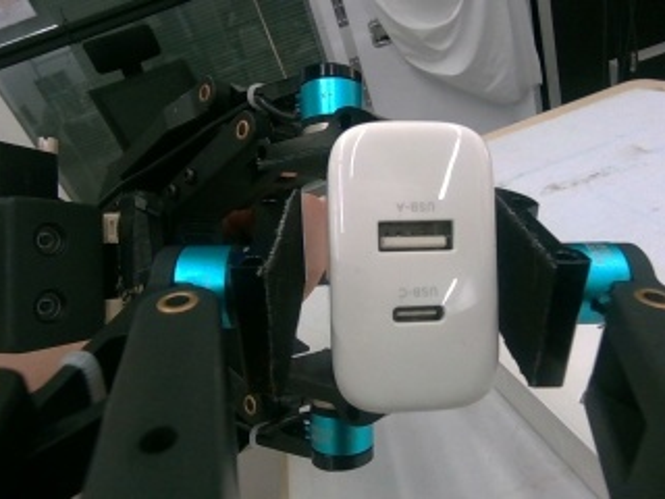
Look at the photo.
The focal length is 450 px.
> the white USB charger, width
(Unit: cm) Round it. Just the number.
3
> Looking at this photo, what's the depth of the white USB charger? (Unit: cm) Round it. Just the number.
9
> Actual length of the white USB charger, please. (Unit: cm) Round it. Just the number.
6
